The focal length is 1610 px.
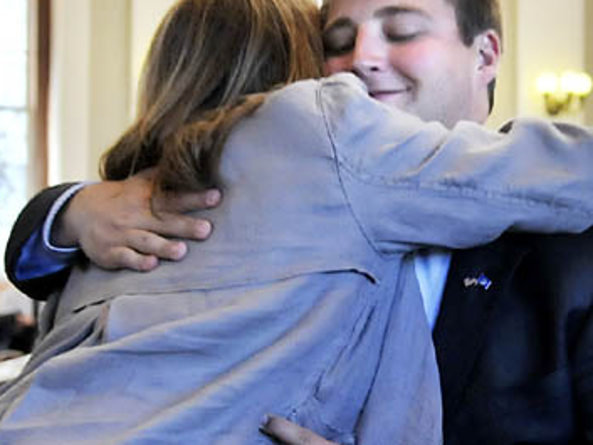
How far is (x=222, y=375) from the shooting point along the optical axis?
155cm

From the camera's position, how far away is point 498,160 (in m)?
1.59

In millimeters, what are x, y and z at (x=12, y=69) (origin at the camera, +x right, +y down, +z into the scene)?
(-2143, -1157, 12451)

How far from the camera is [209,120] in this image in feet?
5.55

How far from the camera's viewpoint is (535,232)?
5.42 ft

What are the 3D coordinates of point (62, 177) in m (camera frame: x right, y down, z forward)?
(-1.72, -0.33, 12.11)

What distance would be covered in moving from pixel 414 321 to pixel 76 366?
338mm

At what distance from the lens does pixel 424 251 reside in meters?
1.68

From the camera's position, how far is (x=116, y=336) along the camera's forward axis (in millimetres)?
1586

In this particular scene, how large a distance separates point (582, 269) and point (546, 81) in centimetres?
1139

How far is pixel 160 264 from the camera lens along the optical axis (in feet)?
5.45

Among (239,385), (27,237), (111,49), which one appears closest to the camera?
(239,385)

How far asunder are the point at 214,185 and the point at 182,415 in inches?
10.4

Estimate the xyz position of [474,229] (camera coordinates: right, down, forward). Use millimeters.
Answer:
(177, 7, 1591)

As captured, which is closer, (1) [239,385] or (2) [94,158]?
(1) [239,385]

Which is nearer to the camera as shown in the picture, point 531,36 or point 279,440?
point 279,440

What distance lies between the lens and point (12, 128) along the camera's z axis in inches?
488

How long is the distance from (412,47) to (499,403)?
1.68ft

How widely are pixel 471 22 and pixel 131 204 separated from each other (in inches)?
20.1

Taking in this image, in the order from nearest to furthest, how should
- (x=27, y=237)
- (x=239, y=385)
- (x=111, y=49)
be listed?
(x=239, y=385)
(x=27, y=237)
(x=111, y=49)

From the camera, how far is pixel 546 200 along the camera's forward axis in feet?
5.24

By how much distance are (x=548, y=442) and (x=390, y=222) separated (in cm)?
28

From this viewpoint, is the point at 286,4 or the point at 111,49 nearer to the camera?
the point at 286,4
